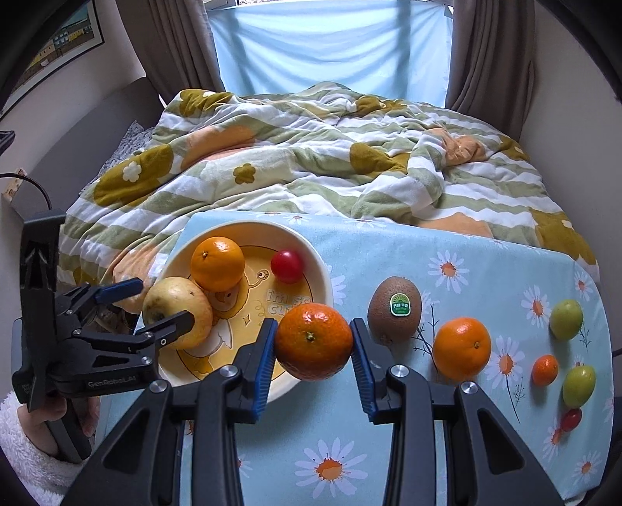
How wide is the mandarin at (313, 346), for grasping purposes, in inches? That'd be about 1.4 in.
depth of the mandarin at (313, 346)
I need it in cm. 9.6 cm or so.
